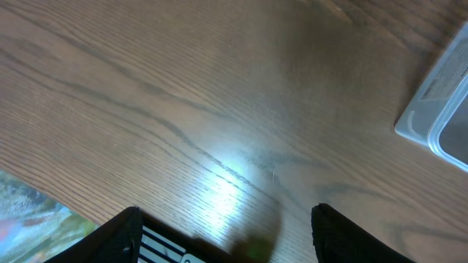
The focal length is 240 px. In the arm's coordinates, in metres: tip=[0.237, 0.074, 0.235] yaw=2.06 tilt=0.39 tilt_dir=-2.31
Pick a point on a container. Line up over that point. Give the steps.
Container: at (433, 121)
Where the gripper would land: (258, 140)
Gap right in the image: about 0.169 m
Gap up in the image: about 0.035 m
Image right, in the arm's axes = (cos(yaw), sin(yaw)) = (cos(2.06), sin(2.06)) = (-0.470, 0.883)
Image up, in the arm's axes = (-sin(yaw), cos(yaw)) = (-0.883, -0.470)
Move = gap right * image right + gap up * image up = 0.169 * (-0.470, 0.883) + 0.035 * (-0.883, -0.470) = (-0.110, 0.133) m
Target = tip + move = (0.237, 0.074) + (-0.110, 0.133) = (0.127, 0.207) m
Length of the move = sqrt((-0.110)^2 + 0.133^2) = 0.173 m
Lined up already (within 0.02 m)? 0.173 >= 0.02, so no
